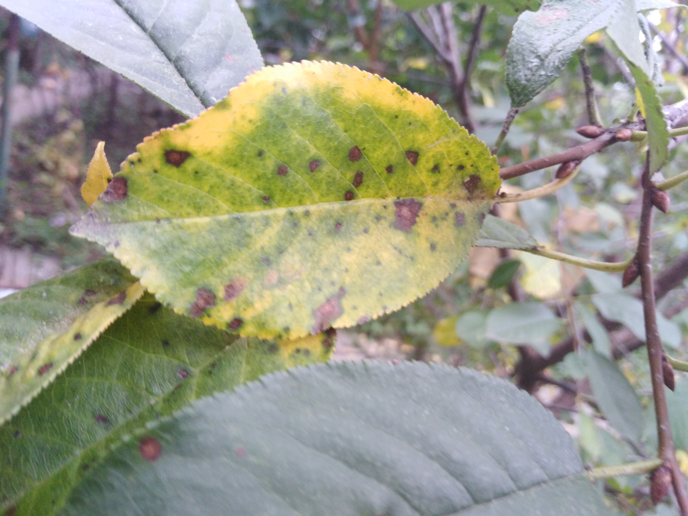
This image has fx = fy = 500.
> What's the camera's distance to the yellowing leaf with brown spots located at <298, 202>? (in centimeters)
9.9 cm.
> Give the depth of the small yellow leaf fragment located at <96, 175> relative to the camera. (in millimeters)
102 mm.
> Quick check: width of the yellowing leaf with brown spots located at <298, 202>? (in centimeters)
5.1 cm.
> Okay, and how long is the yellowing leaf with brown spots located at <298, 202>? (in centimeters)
8.3 cm.
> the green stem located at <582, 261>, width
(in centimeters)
0.2 cm.
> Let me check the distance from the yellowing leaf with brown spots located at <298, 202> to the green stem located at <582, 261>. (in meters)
0.078 m.
